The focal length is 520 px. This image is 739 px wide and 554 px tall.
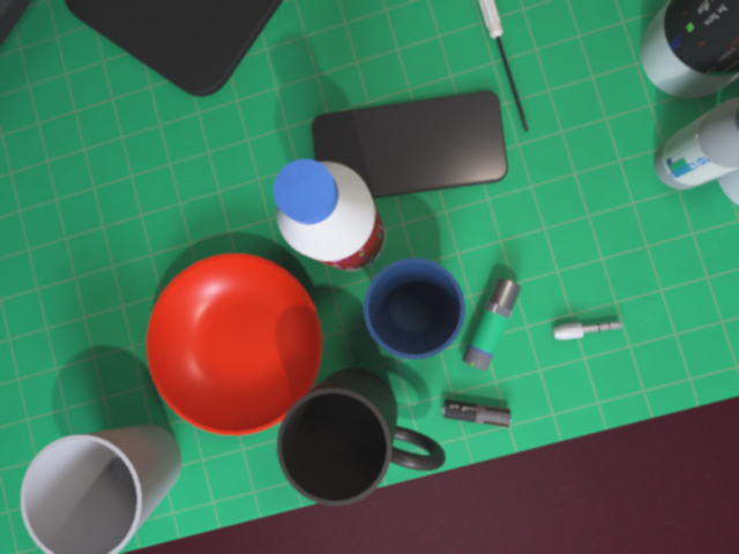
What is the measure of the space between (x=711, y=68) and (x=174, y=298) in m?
0.425

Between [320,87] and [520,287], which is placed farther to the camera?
[320,87]

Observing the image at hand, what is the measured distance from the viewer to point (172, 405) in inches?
15.81

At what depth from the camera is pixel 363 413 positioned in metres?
0.413

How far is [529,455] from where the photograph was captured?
1.104 meters

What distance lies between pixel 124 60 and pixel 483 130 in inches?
12.33

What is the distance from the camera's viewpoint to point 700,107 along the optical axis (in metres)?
0.405

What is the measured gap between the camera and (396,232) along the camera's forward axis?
422mm

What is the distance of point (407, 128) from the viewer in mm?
417

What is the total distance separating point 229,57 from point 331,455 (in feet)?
1.090

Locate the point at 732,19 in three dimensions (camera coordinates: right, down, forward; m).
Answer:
(0.217, -0.154, 0.311)

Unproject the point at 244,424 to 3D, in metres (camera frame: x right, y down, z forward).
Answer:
(-0.097, 0.114, 0.402)

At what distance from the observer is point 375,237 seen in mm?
348

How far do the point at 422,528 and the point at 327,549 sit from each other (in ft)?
0.696

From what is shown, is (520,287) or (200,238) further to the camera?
(200,238)

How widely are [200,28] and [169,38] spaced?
0.092ft

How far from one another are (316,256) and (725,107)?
0.270m

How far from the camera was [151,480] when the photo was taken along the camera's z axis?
1.189 feet

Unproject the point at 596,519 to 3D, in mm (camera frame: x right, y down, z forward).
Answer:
(472, 506, 1085)

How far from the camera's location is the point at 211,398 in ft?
1.369
